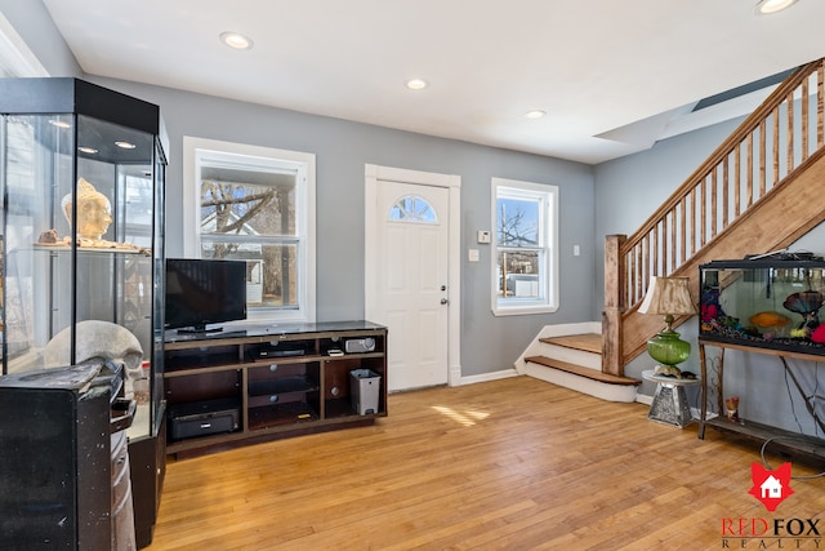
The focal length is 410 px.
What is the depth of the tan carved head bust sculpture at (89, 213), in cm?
171.5
